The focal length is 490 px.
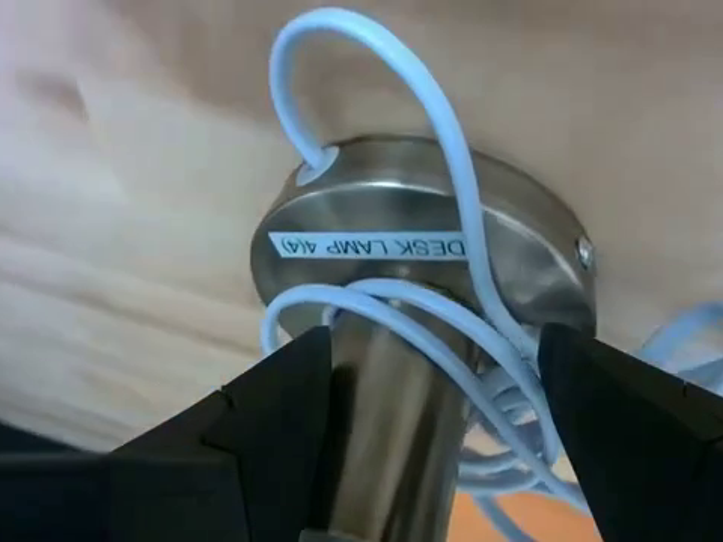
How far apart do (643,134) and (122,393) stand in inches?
13.66

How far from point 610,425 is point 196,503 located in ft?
0.202

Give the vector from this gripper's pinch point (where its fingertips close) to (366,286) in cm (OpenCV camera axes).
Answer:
(-1.7, -1.4, 0.4)

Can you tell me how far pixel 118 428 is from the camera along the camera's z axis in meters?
0.419

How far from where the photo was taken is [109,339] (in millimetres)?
274

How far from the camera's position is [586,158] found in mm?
103

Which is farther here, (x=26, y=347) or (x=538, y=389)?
(x=26, y=347)

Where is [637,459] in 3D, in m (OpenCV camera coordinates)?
(0.040, 0.028, 0.069)

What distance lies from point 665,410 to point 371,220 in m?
0.066

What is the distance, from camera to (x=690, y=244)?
110mm

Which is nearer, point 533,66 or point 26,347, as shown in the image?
point 533,66

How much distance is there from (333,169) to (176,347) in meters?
0.177

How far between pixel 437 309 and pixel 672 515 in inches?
2.16

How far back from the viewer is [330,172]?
110mm

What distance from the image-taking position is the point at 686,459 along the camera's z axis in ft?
0.192

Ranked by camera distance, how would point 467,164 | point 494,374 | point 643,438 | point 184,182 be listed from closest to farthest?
point 643,438 → point 467,164 → point 494,374 → point 184,182

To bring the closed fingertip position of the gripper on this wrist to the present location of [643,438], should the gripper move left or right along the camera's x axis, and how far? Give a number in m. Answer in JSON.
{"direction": "right", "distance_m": 0.022}

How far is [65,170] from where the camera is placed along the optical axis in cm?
16.9

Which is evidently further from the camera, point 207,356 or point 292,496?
point 207,356

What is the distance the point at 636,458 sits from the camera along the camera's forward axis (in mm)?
69

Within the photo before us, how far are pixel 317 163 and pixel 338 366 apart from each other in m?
0.045

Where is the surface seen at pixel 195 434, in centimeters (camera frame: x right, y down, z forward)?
(-2.1, 2.0, 6.3)

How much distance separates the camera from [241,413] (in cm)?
6.8

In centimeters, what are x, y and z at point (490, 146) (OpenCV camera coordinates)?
(2.9, -2.8, 10.9)

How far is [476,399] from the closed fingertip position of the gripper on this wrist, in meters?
0.013

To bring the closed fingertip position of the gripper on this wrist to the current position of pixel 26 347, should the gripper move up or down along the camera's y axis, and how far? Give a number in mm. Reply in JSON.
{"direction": "down", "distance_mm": 31}

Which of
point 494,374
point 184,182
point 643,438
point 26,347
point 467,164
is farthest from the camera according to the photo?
point 26,347
